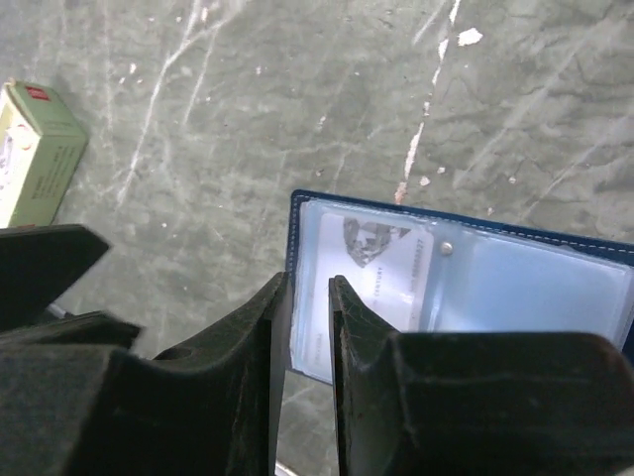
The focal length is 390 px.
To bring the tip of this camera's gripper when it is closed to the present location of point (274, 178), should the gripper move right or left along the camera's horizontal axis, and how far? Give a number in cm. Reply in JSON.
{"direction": "left", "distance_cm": 2.4}

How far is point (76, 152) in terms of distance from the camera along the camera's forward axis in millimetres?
284

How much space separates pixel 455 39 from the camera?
0.521ft

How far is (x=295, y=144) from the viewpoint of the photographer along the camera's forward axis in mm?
202

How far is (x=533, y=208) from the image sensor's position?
0.512 feet

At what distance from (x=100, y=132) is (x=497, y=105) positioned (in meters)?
0.259

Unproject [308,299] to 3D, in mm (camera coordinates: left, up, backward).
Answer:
(8, -34, -207)

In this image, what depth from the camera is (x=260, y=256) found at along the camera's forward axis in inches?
8.91

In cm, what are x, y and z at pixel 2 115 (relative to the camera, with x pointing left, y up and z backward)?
(22.4, 8.3, -26.8)

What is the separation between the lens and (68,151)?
278mm

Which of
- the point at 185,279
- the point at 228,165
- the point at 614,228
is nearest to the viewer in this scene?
the point at 614,228

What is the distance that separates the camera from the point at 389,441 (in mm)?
35

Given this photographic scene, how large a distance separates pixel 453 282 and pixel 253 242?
0.376 ft

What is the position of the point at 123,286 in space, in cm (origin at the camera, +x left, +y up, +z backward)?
(15.3, -3.9, -29.4)

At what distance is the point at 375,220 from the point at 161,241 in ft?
0.521

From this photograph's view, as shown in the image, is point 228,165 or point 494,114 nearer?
point 494,114

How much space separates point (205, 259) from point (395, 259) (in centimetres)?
12.9

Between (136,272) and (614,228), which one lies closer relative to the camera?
(614,228)

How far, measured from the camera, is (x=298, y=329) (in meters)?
0.214

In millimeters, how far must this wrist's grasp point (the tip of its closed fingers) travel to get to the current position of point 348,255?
44

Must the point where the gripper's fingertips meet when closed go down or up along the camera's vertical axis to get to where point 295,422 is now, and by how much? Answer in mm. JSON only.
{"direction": "down", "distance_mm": 97}

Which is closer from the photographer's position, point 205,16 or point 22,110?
point 205,16

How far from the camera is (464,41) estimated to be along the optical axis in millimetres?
157

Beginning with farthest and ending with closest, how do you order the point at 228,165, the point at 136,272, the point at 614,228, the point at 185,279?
the point at 136,272, the point at 185,279, the point at 228,165, the point at 614,228

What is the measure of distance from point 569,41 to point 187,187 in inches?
8.19

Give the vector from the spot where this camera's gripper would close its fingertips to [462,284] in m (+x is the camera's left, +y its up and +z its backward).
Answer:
(-0.062, -0.004, -0.017)

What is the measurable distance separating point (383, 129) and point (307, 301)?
0.314 ft
